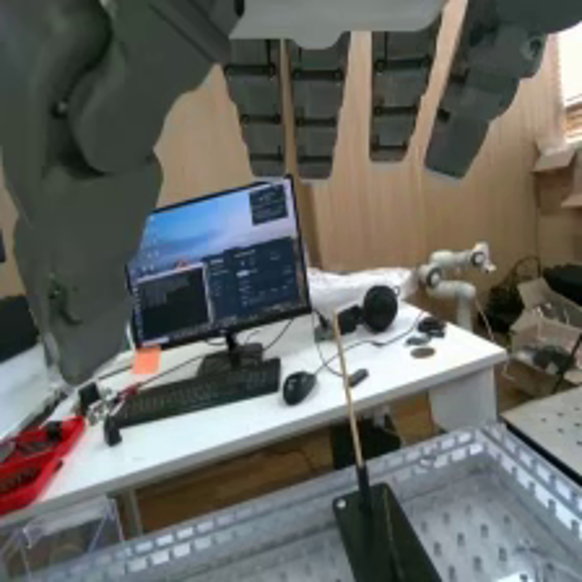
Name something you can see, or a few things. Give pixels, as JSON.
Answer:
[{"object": "clear container", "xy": [71, 536]}]

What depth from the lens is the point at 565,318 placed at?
237.2cm

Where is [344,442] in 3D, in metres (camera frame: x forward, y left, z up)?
(1.135, -0.158, -0.368)

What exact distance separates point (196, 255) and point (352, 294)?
19.57 inches

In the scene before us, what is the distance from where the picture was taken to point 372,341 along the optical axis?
1.015 m

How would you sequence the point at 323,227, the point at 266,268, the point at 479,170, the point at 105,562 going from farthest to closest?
the point at 479,170 > the point at 323,227 > the point at 266,268 > the point at 105,562

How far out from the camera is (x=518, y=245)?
3.008 metres

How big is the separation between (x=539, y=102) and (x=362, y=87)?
1.560 m

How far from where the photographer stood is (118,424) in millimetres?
877

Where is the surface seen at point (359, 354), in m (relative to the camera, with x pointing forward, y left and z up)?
(0.951, -0.173, -0.130)

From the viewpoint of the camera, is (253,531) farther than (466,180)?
No

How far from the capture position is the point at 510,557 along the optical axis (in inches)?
12.32

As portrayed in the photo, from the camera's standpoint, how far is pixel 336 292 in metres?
1.138

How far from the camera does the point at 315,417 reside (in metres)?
0.740

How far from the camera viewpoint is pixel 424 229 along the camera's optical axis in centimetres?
274.3

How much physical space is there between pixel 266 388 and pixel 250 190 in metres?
0.450

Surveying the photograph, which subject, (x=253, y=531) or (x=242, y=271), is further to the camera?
(x=242, y=271)

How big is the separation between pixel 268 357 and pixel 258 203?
0.349 m
